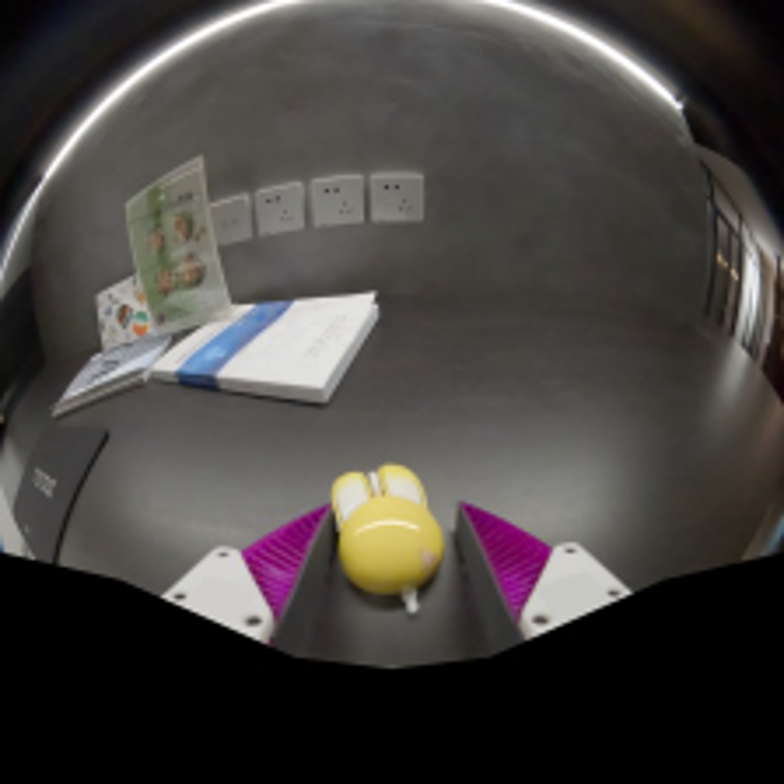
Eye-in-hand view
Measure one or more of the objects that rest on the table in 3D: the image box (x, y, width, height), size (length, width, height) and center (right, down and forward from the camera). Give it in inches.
yellow bunny toy: [332, 466, 112, 146]; [3.5, 2.1, 2.0]; [-0.1, 3.3, 6.4] in

